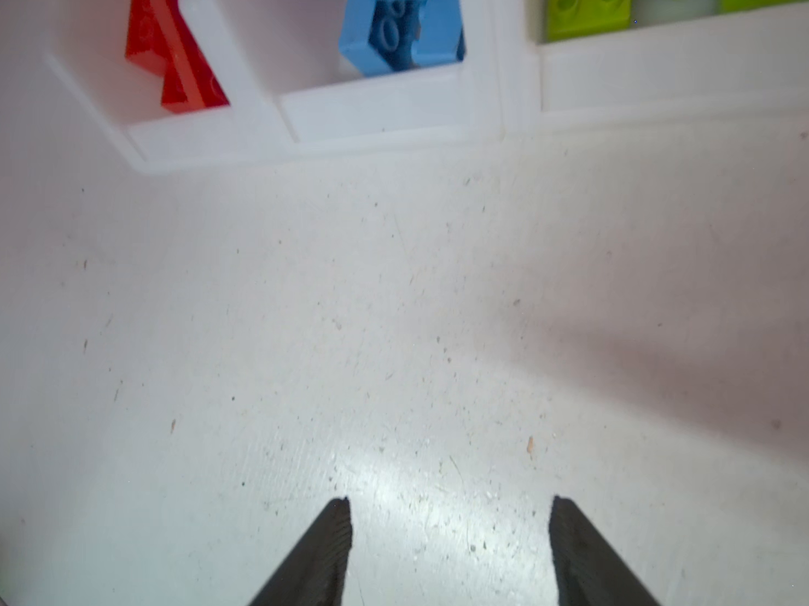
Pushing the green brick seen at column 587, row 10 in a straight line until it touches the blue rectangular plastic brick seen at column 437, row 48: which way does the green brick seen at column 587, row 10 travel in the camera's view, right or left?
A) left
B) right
A
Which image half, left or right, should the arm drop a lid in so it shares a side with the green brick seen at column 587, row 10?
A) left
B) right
B
